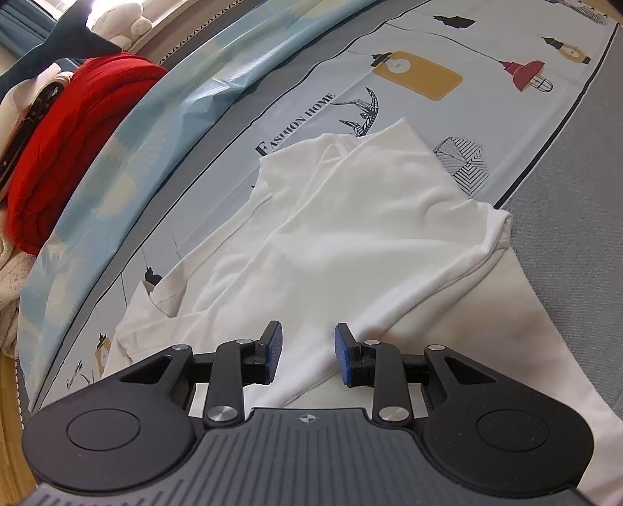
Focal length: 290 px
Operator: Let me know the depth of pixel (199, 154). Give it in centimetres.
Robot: 41.5
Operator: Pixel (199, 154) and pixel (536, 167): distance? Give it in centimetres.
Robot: 44.6
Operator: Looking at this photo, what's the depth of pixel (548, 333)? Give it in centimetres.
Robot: 15.8
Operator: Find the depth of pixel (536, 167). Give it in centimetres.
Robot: 19.6
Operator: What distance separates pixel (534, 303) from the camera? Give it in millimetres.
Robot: 170
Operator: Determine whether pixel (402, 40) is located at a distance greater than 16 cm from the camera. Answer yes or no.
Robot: Yes
